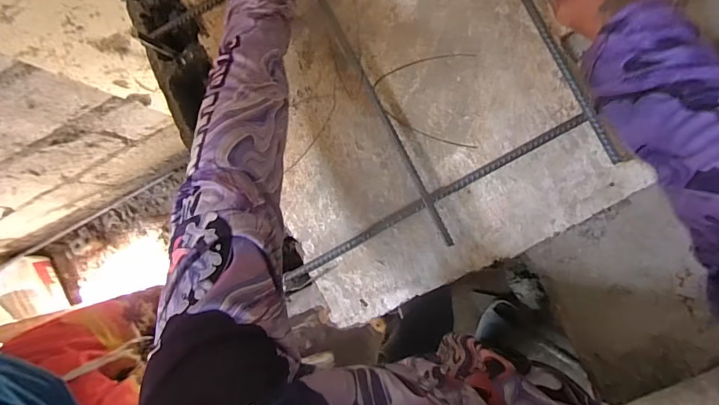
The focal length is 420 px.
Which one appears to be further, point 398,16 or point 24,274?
point 24,274

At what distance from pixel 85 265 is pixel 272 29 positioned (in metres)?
1.32

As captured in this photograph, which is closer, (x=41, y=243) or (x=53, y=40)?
(x=53, y=40)

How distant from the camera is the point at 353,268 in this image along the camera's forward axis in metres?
0.54

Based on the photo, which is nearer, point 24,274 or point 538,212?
point 538,212

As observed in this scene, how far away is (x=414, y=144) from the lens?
523 mm

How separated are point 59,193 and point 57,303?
20.10 inches

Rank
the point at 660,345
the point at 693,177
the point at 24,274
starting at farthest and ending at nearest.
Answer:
the point at 24,274
the point at 660,345
the point at 693,177

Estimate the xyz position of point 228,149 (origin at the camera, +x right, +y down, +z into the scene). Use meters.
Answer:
(-0.111, -0.045, 0.361)

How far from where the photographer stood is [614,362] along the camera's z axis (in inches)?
19.09

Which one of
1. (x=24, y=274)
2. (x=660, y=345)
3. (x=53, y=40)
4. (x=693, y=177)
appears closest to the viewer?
(x=693, y=177)

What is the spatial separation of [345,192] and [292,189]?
0.07 metres

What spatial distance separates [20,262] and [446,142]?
57.83 inches

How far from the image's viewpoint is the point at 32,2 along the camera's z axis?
558mm

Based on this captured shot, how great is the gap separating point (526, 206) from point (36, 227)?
140.9cm

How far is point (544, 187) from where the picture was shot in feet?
1.64

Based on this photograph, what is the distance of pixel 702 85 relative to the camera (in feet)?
1.03

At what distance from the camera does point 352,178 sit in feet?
1.75

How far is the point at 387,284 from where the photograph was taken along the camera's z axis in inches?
20.99

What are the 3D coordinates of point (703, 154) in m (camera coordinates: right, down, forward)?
(0.248, -0.034, 0.306)

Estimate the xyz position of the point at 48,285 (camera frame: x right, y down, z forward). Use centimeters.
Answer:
(-102.9, 27.4, 140.7)

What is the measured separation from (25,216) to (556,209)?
1359mm

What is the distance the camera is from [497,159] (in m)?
0.50
